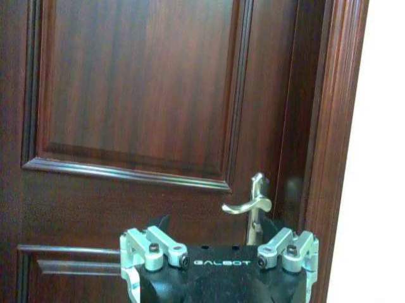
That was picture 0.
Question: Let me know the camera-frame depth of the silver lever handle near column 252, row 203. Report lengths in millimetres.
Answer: 463 mm

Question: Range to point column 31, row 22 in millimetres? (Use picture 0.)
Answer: 397 mm

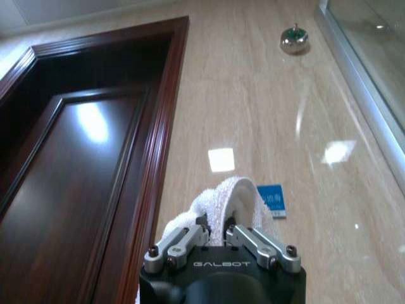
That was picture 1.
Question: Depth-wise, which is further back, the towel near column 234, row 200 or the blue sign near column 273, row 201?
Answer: the blue sign

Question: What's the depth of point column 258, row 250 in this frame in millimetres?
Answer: 134 mm

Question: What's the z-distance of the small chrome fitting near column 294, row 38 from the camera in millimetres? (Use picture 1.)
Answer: 684 mm

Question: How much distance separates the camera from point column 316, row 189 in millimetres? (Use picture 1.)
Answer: 440 mm

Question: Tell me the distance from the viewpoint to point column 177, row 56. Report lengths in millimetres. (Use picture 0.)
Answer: 455 mm

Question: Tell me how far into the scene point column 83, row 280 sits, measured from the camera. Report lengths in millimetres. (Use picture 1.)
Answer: 526 mm

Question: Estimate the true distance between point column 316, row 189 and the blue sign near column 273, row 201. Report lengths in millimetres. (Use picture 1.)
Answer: 93 mm

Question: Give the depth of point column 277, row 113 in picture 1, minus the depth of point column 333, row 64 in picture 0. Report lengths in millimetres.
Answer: 163 mm

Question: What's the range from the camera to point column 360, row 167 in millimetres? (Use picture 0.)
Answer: 449 mm

